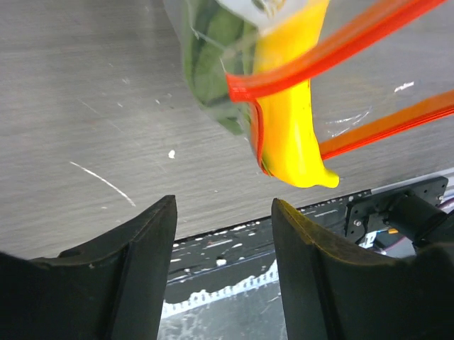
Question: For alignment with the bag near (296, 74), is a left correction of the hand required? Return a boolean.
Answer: false

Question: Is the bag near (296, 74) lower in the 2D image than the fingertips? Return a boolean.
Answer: False.

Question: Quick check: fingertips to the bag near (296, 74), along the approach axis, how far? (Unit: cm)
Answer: Still 2.0 cm.

